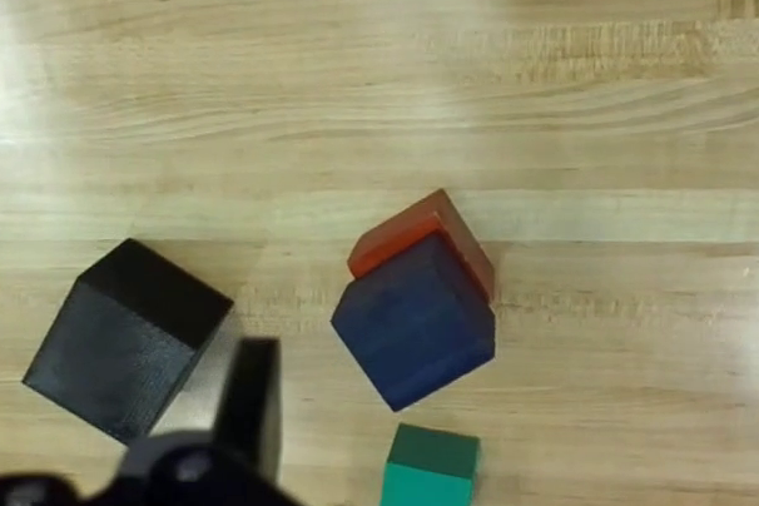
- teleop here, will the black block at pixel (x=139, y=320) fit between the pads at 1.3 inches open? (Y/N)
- N.
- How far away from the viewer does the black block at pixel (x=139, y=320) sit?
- 16.8 inches.
